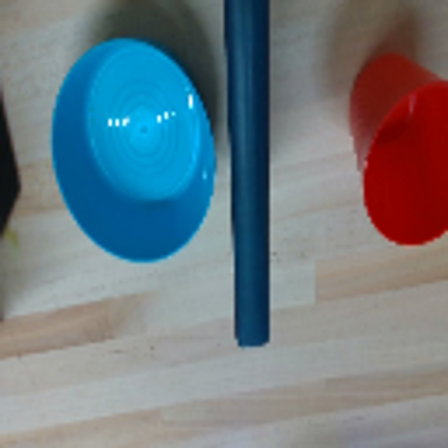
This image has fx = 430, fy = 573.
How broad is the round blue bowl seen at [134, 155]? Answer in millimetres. 116
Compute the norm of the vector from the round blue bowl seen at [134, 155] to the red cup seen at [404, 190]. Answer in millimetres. 202
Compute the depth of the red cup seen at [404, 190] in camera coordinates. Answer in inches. 12.0
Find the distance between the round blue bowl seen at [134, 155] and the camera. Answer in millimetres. 344
